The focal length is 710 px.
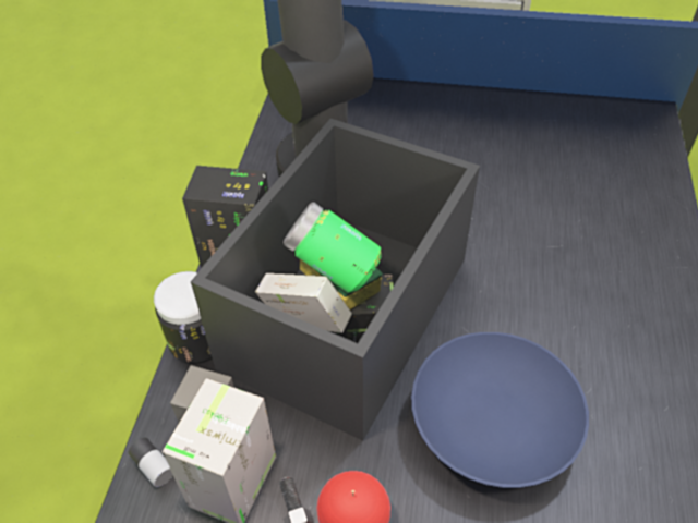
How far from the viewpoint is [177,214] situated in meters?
1.894

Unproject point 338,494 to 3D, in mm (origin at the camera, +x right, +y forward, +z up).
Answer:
(-10, 685, -225)

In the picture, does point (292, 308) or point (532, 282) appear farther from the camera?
point (532, 282)

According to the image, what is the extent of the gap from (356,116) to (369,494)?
674 millimetres

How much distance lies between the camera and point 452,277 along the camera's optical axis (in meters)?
0.925

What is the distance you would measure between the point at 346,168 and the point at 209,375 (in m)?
0.325

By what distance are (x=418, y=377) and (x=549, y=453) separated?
16.0cm

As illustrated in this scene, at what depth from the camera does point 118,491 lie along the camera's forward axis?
29.82 inches

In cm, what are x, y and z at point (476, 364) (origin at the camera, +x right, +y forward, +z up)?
(15.0, 83.8, -12.1)

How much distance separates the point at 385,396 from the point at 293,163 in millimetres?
292

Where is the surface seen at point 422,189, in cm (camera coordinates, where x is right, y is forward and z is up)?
(9.2, 89.1, 9.1)

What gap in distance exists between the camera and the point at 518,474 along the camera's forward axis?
0.747 m

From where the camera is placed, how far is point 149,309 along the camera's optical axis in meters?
1.685

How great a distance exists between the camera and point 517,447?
2.561 ft

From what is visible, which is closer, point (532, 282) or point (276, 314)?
point (276, 314)

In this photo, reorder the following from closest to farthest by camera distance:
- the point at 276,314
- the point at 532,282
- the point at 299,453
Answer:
the point at 276,314
the point at 299,453
the point at 532,282

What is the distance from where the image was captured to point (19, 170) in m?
2.021

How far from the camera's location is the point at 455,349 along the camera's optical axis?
2.727 ft

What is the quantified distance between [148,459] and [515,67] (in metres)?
0.842

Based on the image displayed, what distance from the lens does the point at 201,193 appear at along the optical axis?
2.721ft

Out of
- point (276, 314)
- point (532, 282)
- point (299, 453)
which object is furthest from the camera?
point (532, 282)

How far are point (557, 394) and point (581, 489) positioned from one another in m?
0.104
